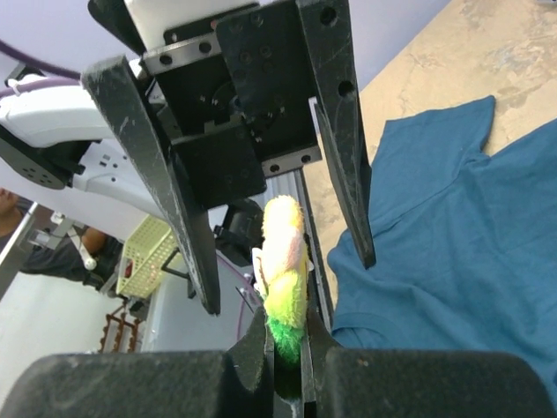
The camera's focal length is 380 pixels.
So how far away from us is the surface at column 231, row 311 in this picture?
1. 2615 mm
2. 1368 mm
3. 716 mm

3.

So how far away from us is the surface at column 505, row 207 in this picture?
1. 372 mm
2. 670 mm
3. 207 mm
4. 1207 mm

1.

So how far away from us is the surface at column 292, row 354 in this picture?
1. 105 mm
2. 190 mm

1.

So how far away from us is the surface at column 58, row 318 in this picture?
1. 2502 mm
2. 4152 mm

1.

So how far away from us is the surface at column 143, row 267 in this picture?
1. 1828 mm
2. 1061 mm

2.

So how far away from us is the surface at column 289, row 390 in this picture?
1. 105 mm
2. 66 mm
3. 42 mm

1.

